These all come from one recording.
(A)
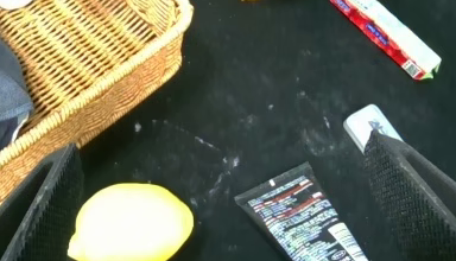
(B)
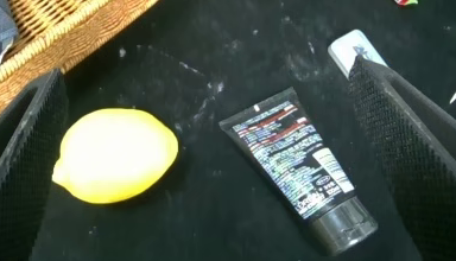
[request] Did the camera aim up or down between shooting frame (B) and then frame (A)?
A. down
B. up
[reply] B
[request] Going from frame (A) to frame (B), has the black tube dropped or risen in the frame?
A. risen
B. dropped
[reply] A
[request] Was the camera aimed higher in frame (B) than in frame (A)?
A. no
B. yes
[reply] A
